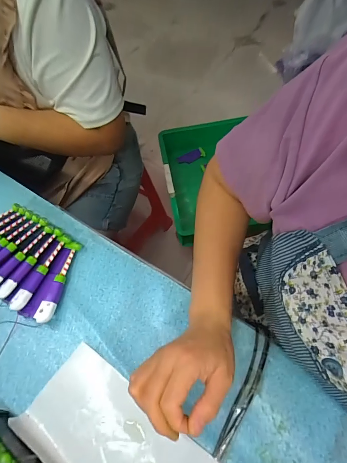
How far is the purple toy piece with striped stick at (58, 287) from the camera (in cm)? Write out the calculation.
Edge pixels: (72, 243), (40, 324)
Actual size ≈ 12.2 cm
Size in pixels = √((72 − 40)² + (324 − 243)²) = 87 px
Focal length ≈ 290 px
Depth = focal length × actual size / size in pixels = 290 × 12.2 / 87 = 40.7 cm
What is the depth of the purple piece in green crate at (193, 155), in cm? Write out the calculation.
Edge pixels: (178, 162), (204, 150)
Actual size ≈ 9.1 cm
Size in pixels = √((204 − 178)² + (162 − 150)²) = 29 px
Depth = focal length × actual size / size in pixels = 290 × 9.1 / 29 = 91.0 cm
